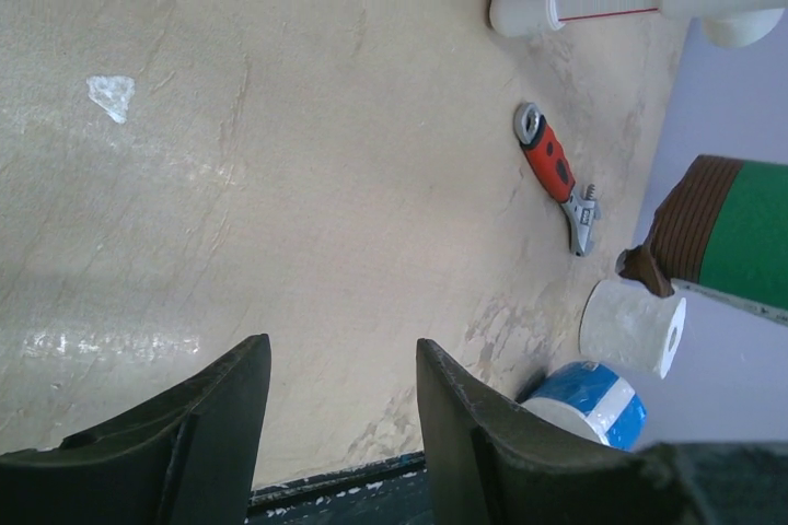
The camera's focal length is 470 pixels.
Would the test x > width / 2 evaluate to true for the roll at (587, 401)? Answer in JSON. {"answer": "yes"}
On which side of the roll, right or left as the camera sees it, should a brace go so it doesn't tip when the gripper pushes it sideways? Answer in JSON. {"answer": "right"}
